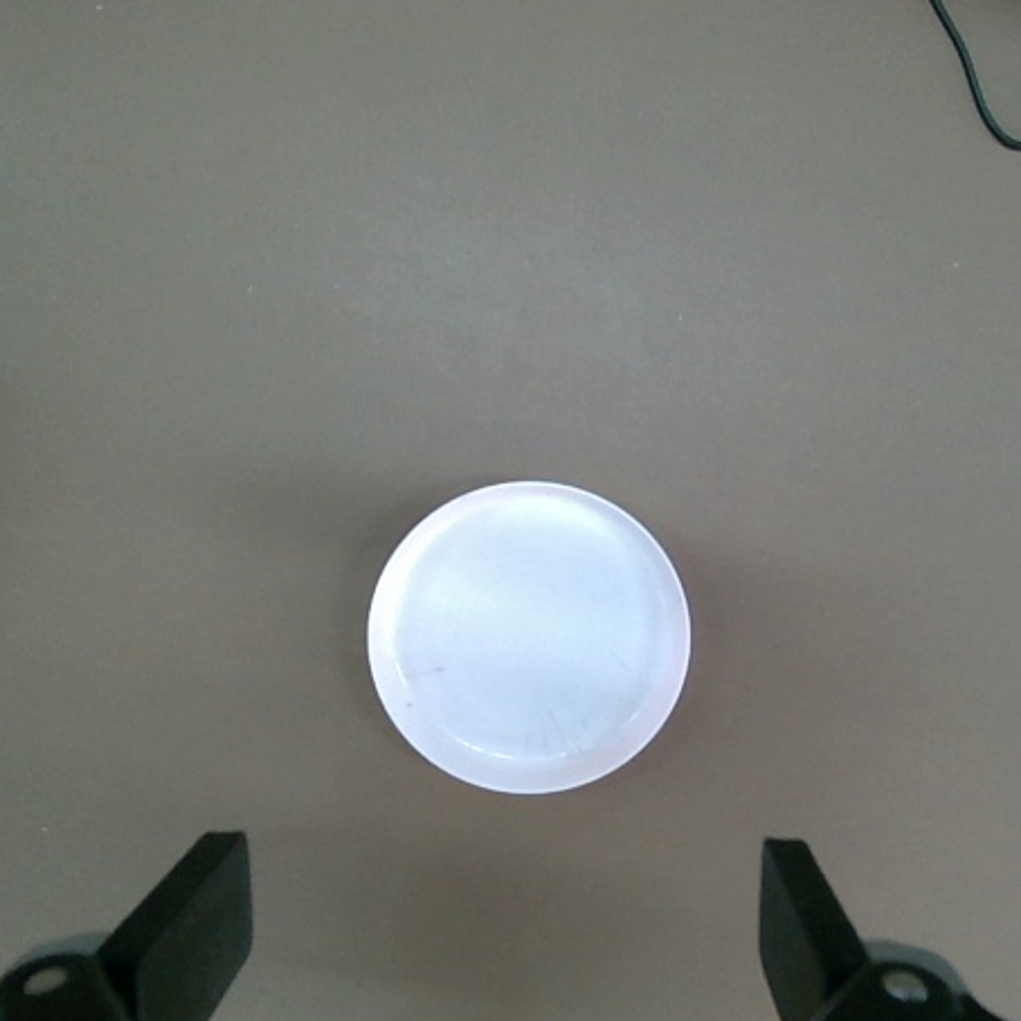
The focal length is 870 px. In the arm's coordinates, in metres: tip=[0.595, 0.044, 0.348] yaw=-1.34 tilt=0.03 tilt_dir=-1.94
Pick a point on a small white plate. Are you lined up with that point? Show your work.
Small white plate: at (527, 612)
Spot straight below the gripper: (531, 568)
Gap right in the image ≈ -0.003 m
Gap up in the image ≈ -0.027 m
Image right, in the arm's axes = (cos(yaw), sin(yaw)) = (cos(-1.34), sin(-1.34)) = (0.229, -0.973)
Image up, in the arm's axes = (-sin(yaw), cos(yaw)) = (0.973, 0.229)
Move = gap right * image right + gap up * image up = -0.003 * (0.229, -0.973) + (-0.027) * (0.973, 0.229) = (-0.027, -0.003) m
Target = tip + move = (0.595, 0.044) + (-0.027, -0.003) = (0.568, 0.041) m
Distance to move = sqrt((-0.027)^2 + (-0.003)^2) = 0.027 m
Lined up (within 0.02 m)? 0.027 >= 0.02, so no
